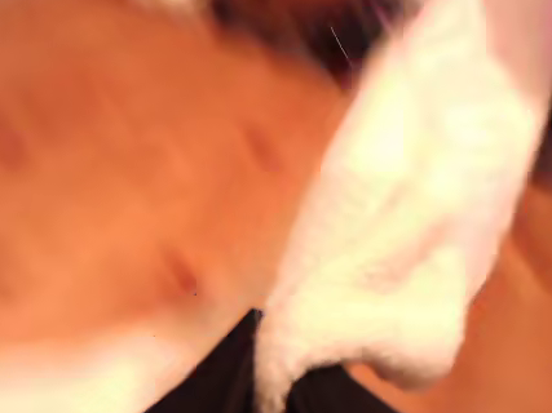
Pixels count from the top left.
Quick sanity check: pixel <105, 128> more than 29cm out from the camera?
Yes
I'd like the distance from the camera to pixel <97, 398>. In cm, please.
Approx. 37.6cm
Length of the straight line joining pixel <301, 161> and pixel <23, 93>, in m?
Approx. 0.301m
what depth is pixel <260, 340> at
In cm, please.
Approx. 11.2cm
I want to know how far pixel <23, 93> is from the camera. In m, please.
Approx. 0.606m
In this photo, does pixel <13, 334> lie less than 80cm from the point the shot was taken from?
Yes
